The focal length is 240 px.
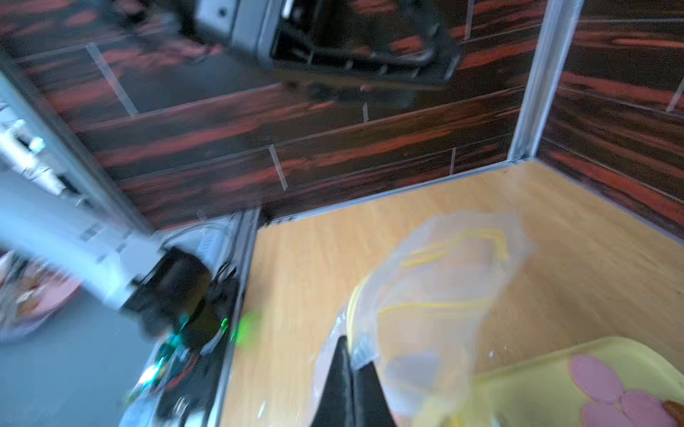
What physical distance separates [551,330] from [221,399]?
1.418 ft

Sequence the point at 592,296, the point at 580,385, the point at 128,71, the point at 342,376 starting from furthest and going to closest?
the point at 128,71, the point at 592,296, the point at 580,385, the point at 342,376

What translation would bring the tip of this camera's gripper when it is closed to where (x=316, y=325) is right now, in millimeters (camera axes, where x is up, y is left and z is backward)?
(-111, 46, -269)

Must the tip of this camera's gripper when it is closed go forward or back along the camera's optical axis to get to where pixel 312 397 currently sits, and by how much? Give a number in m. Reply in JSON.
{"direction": "forward", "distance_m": 0.198}

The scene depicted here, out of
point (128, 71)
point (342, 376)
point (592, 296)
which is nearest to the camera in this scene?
point (342, 376)

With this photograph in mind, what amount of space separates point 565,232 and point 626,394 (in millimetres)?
239

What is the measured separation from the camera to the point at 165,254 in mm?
302

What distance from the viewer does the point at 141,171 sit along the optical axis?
52.8 cm

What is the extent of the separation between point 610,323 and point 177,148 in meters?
0.772

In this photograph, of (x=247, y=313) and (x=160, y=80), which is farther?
(x=160, y=80)

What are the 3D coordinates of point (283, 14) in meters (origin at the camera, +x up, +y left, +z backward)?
(0.099, 0.034, -0.129)

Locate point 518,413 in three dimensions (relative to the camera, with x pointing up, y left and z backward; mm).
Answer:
(-198, -181, -251)

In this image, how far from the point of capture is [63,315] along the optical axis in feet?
1.508

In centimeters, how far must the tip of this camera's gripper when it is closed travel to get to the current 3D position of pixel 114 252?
29.2

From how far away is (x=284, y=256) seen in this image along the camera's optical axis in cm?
48.8

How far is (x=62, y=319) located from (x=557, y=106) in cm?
110.2

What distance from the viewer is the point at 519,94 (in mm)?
575

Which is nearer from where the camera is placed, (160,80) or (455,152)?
(160,80)

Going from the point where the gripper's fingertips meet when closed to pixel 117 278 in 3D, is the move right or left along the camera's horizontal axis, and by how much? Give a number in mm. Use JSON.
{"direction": "left", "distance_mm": 240}

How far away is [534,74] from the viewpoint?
54.9 cm

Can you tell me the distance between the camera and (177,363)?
340mm

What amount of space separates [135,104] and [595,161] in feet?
3.012

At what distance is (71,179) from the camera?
47.5cm

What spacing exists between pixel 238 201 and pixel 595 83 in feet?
2.615

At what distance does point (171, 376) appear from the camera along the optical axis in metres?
0.328

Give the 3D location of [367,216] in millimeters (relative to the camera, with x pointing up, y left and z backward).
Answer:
(-10, -47, -537)

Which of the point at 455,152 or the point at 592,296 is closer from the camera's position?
the point at 592,296
